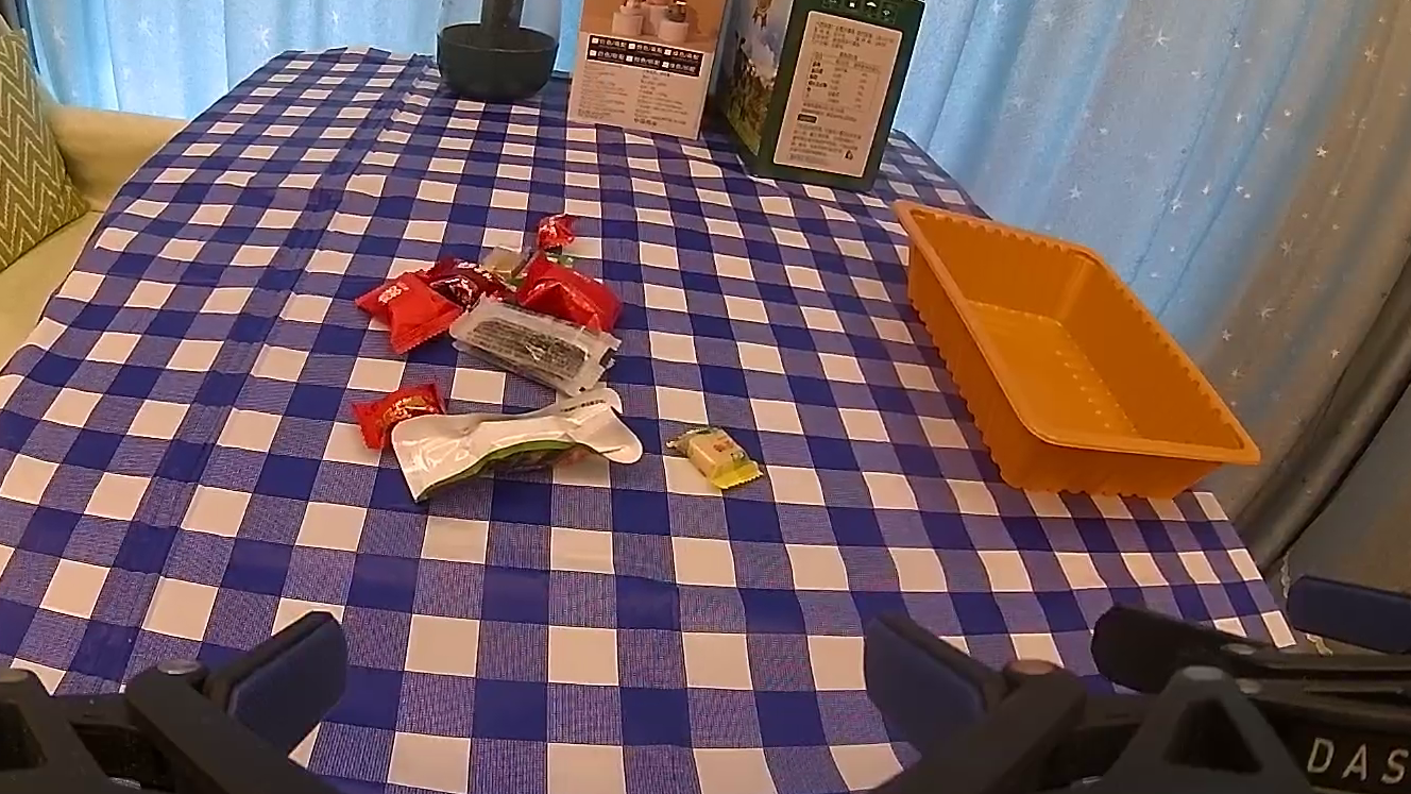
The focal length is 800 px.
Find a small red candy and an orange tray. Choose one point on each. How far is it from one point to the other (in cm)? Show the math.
Small red candy: at (401, 404), depth ~ 37.6 cm
Orange tray: at (1080, 390), depth ~ 52.3 cm
Gap in the image plane ~ 45.8 cm
Depth gap = 52.3 - 37.6 = 14.7 cm
Total distance = sqrt(gap in the image plane**2 + depth gap**2) = sqrt(45.8**2 + 14.7**2) = 48.1 cm
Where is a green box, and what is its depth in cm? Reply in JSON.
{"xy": [814, 58], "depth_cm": 62.3}
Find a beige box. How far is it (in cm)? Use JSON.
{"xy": [655, 1], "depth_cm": 66.1}
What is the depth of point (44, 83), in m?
1.13
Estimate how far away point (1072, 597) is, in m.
0.36
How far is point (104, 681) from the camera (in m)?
0.25
